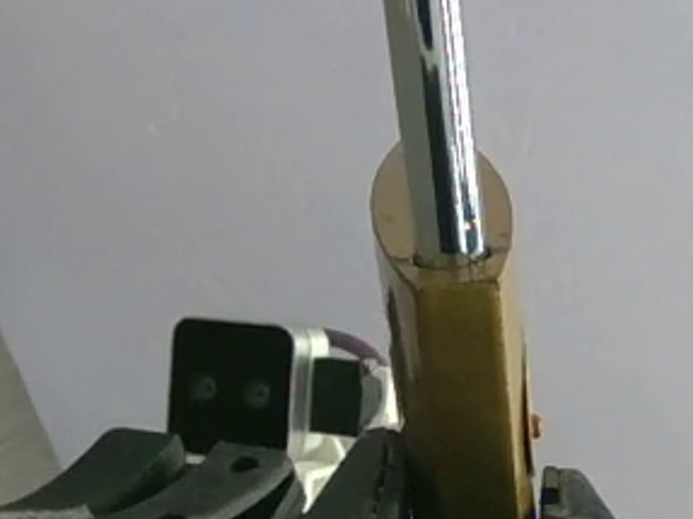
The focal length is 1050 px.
how far away is the surface at (551,66) from the surface at (662,252)
A rough figure will do.
0.15 metres
As seen in the photo, which lies farther from the camera: the surface at (662,252) or the surface at (242,339)?
The surface at (662,252)
How far is the surface at (346,97) from where the picture was taken? A rough figure will do.
0.73 metres
